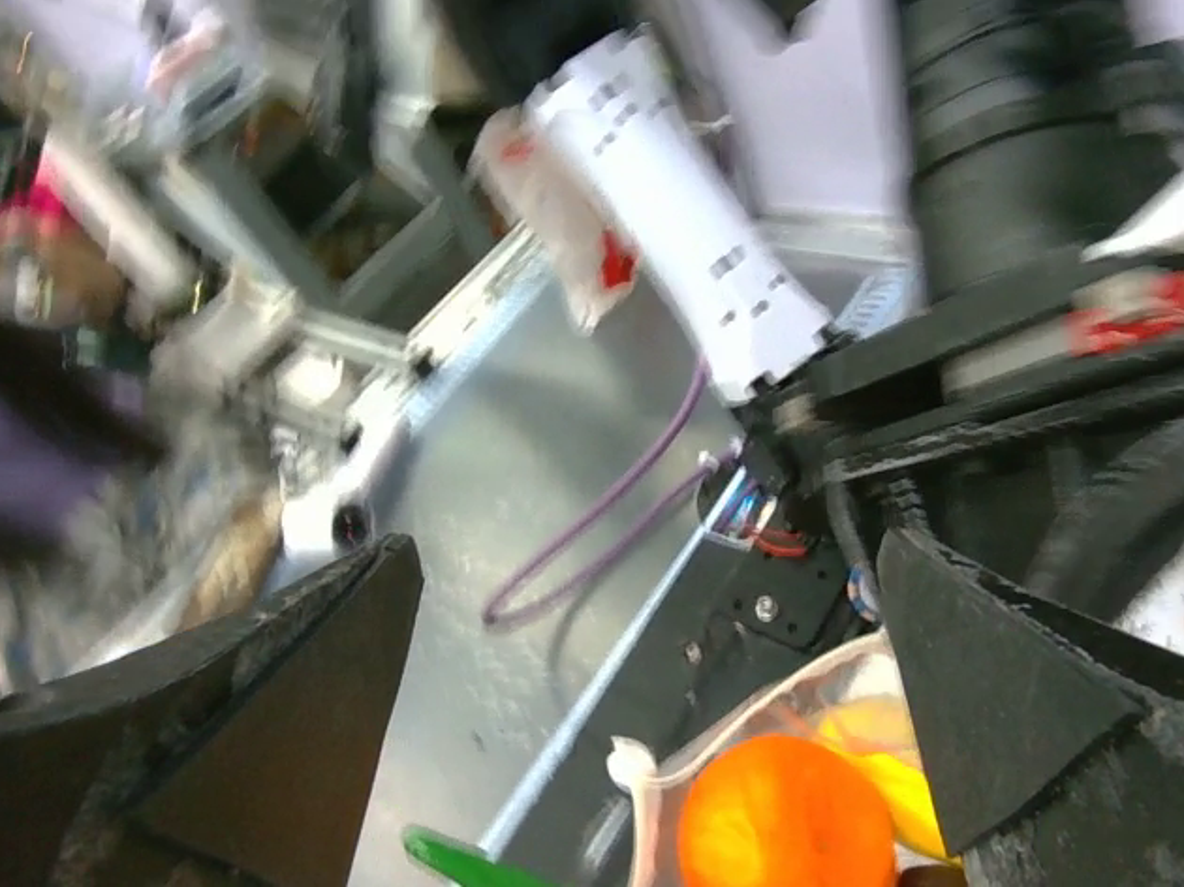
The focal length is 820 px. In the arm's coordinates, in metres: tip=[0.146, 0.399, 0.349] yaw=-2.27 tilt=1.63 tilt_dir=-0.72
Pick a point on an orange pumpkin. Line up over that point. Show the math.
Orange pumpkin: at (788, 825)
Going straight down, the gripper lands at: (836, 849)
Error right in the picture ≈ -0.013 m
Error up in the picture ≈ 0.005 m
Picture right, in the arm's axes = (cos(yaw), sin(yaw)) = (cos(-2.27), sin(-2.27)) = (-0.644, -0.765)
Picture up, in the arm's axes = (-sin(yaw), cos(yaw)) = (0.765, -0.644)
Move = error right × picture right + error up × picture up = -0.013 × (-0.644, -0.765) + 0.005 × (0.765, -0.644) = (0.012, 0.007) m
New position = tip + move = (0.146, 0.399) + (0.012, 0.007) = (0.158, 0.406) m
Length of the move = √(0.012² + 0.007²) = 0.014 m
Lined up before the move (within 0.02 m)? 0.014 < 0.02, so yes
